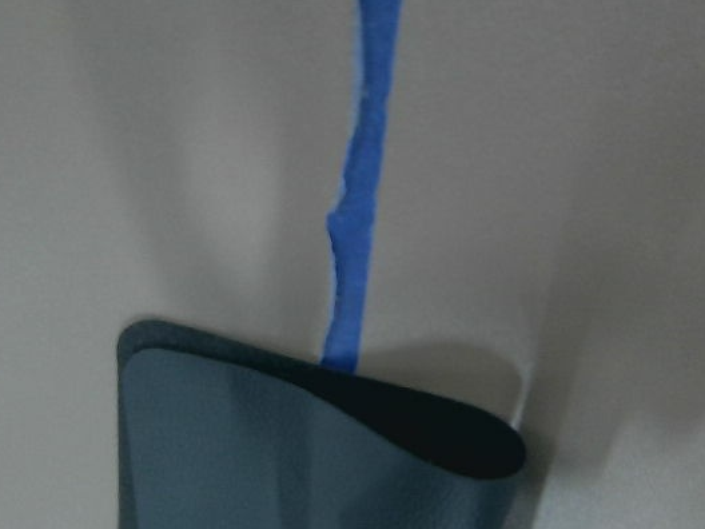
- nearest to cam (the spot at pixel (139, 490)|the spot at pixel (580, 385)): The spot at pixel (580, 385)
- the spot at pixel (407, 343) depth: 13.9 cm
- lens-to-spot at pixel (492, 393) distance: 14.0 cm
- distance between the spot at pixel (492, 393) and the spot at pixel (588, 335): 2.5 cm
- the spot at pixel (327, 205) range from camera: 12.9 cm
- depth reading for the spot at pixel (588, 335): 12.9 cm
